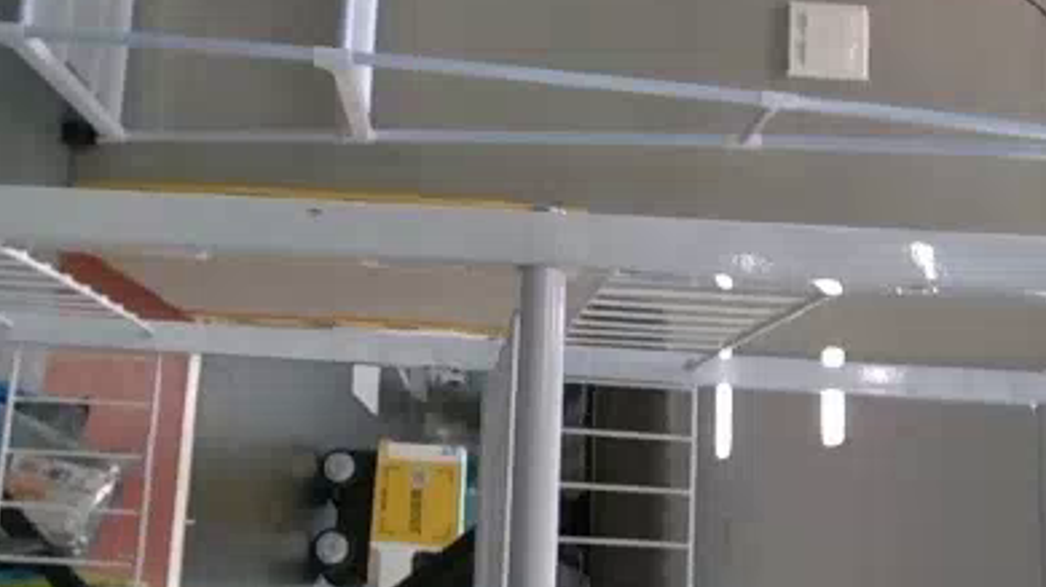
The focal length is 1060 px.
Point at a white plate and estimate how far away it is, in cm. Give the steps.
Location: (830, 38)
Edge pixels: (787, 41), (870, 41)
Apparent size = 870 - 787 = 83 px
Physical size: about 12.5 cm
Distance from the camera = focal length * physical size / apparent size = 1060 * 12.5 / 83 = 159.6 cm
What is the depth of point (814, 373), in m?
0.520
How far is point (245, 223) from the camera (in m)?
0.287
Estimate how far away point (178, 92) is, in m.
1.677
